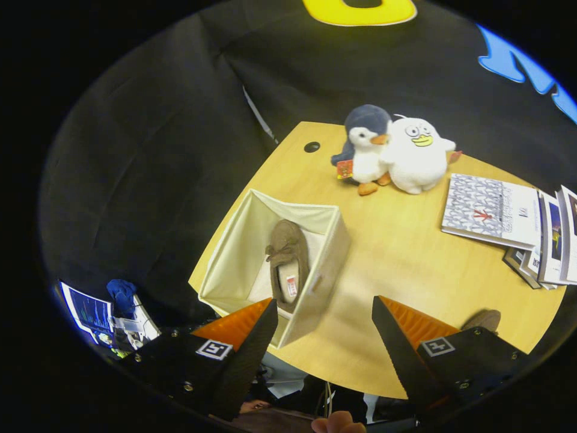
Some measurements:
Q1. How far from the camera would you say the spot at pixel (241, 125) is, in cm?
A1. 85 cm

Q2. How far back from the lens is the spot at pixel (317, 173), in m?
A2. 0.57 m

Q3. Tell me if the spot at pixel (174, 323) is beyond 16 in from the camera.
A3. yes

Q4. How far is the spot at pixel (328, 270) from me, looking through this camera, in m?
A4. 0.31 m

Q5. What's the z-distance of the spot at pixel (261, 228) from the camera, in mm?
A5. 446 mm

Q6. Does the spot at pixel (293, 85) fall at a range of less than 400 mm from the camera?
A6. no

